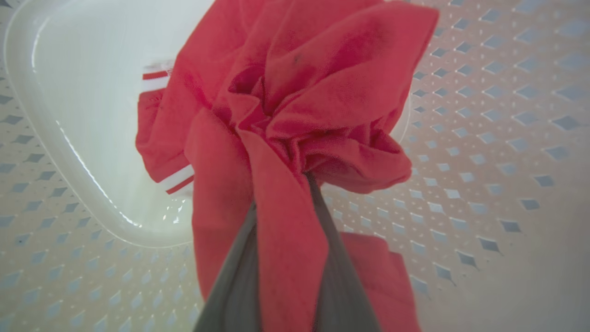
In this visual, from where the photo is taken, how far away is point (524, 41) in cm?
10.5

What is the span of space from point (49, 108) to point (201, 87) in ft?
0.346

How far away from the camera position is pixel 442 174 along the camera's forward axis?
145mm

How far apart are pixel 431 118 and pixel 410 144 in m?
0.023

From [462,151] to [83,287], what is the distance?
23.8cm

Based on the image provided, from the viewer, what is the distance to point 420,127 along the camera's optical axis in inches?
6.75

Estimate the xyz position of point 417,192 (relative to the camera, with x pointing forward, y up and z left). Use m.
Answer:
(0.150, -0.022, -0.083)

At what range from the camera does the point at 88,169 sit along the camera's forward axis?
15.7cm

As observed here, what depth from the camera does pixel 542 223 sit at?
0.314ft

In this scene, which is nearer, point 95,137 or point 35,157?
point 35,157

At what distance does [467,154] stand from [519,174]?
0.030 meters

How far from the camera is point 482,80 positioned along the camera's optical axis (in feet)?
0.430

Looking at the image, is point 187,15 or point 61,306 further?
point 187,15

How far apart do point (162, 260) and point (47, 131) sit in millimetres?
111

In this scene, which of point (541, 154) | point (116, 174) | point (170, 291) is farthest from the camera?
point (116, 174)

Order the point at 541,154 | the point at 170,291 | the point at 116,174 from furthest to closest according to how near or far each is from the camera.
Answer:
the point at 116,174 > the point at 170,291 > the point at 541,154

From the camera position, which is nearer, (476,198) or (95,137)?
(476,198)

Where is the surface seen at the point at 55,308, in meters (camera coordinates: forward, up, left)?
(0.106, -0.075, 0.119)

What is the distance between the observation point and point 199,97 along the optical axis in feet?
0.433

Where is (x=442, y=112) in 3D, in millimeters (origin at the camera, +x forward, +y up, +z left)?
(158, 33, -106)

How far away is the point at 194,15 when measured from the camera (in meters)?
0.151

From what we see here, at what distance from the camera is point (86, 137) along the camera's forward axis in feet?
0.520

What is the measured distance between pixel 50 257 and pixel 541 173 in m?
0.257
